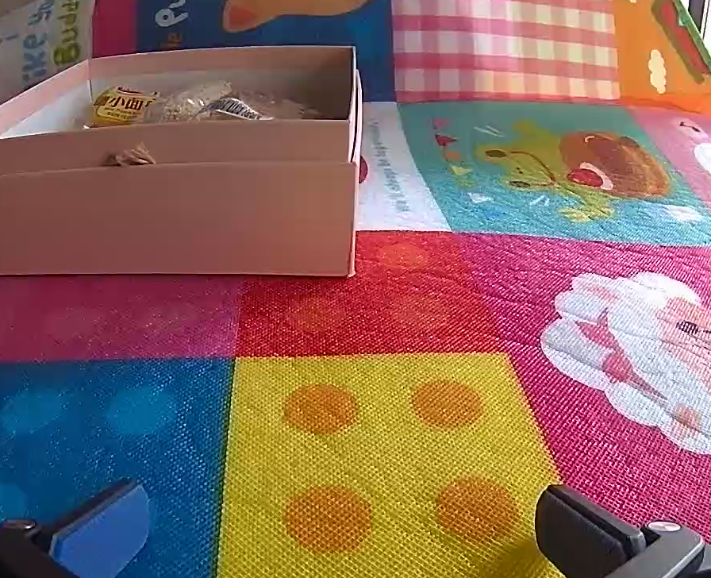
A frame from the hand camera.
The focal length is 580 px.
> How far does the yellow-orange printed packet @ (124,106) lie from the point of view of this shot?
33.2 centimetres
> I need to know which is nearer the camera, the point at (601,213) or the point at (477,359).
The point at (477,359)
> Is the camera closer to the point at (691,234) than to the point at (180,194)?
No
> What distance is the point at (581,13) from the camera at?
42.9 centimetres
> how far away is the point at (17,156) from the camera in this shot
22.1 centimetres
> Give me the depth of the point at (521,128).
40.2 centimetres
